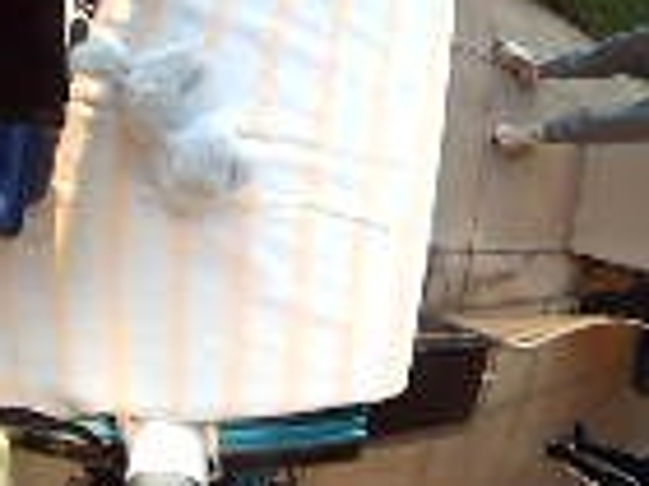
Which one is deeper in the image, point (x=312, y=432) or point (x=512, y=243)?
Answer: Point (x=512, y=243).
From where this photo was taken, how far away is point (x=187, y=39) (mm)?
Answer: 302 millimetres.
Work out which of point (x=521, y=90) and point (x=99, y=377) is closer to the camera.
Answer: Point (x=99, y=377).
Which is nearer to the camera, would you say: point (x=628, y=164) or point (x=136, y=201)?
Answer: Point (x=136, y=201).
Length of the straight line joining point (x=99, y=377) and point (x=312, y=432) (mm)?
Answer: 312 millimetres.
